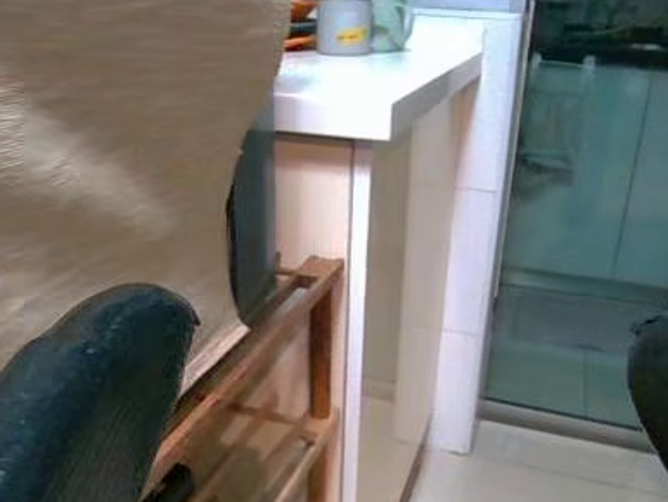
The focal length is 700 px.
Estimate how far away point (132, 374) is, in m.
0.08
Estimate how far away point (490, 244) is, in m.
1.07
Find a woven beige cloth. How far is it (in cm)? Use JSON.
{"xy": [42, 33], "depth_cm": 27.7}
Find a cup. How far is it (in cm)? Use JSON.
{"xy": [343, 16], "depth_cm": 88.2}
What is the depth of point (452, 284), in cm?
109.3
